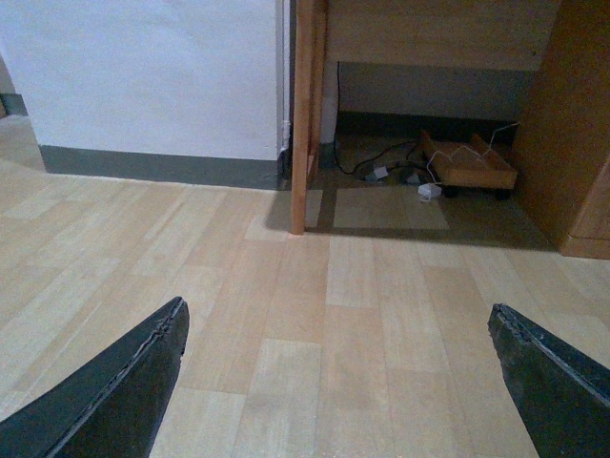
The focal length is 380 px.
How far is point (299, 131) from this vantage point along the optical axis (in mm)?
901

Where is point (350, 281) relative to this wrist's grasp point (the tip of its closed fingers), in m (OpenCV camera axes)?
(0.101, 0.091, 0.819)

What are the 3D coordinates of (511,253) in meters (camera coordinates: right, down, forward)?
(0.574, 0.052, 1.050)

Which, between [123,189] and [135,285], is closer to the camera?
[135,285]

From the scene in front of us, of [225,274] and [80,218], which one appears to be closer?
[225,274]

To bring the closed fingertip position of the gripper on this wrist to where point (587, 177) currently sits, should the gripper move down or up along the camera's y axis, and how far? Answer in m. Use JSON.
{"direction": "up", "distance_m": 0.165}

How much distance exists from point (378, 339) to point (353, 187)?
0.729m

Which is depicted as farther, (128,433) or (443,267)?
(443,267)

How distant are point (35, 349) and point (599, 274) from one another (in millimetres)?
1308

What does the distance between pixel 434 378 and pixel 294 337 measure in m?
0.273

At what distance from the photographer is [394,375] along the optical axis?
27.17 inches

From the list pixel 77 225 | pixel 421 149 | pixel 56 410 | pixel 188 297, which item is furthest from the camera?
pixel 421 149

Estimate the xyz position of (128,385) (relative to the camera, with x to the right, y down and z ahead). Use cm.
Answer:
(-3.4, 2.9, 7.3)

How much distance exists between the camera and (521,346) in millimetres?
86

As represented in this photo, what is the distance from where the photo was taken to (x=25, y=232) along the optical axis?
105.5 centimetres

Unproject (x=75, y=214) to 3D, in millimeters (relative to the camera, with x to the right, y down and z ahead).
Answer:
(-700, -62, 1155)

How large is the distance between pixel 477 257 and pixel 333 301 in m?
0.449

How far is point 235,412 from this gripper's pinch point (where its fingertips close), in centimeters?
59.6

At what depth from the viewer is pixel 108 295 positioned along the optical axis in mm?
856

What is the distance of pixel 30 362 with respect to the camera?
26.92 inches

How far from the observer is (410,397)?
65.1 centimetres

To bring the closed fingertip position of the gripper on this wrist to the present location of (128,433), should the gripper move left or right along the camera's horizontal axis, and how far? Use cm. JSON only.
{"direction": "left", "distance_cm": 4.4}

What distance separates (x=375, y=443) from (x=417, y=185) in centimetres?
103.9

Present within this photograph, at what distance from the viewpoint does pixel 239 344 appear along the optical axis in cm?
74.2

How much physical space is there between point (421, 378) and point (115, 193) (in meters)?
1.062

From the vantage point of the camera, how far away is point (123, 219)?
3.723ft

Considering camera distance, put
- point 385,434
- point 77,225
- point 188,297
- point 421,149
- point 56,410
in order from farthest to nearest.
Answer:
point 421,149
point 77,225
point 188,297
point 385,434
point 56,410
